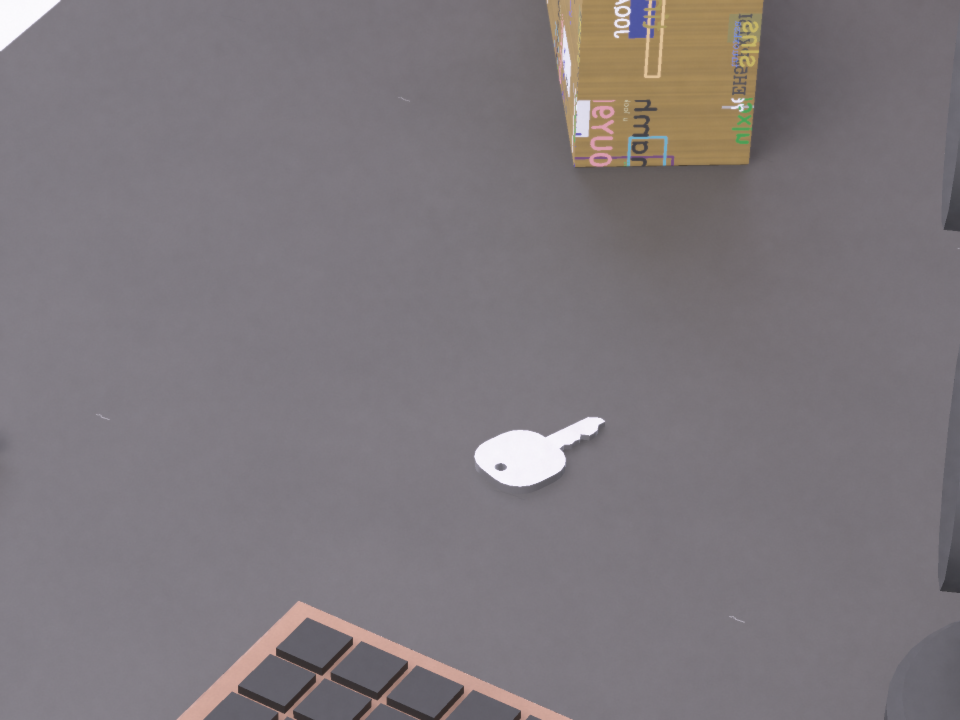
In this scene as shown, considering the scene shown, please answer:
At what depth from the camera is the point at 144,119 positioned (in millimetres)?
1154

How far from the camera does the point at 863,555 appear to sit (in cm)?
96.0

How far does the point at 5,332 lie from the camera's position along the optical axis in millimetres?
1044

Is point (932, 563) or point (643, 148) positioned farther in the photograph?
point (643, 148)

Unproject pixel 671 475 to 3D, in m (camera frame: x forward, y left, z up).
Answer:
(0.990, -0.061, -0.037)

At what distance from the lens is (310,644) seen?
895 millimetres

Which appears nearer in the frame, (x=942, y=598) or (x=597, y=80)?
(x=942, y=598)

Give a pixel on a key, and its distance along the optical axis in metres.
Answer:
(530,456), 0.991 metres

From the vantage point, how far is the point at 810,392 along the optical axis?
1.03 meters

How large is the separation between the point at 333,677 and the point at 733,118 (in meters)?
0.33

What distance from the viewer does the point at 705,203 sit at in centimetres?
111.7

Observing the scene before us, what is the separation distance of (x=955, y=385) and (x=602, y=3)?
1.012 feet

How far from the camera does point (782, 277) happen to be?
3.546ft

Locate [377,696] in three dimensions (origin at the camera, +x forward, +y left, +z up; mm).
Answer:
(880, 29, -96)

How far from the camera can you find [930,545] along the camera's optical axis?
3.165 ft

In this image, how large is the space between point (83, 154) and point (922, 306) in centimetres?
31.0

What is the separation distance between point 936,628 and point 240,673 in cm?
21.1

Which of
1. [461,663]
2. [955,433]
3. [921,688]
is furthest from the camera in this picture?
[461,663]
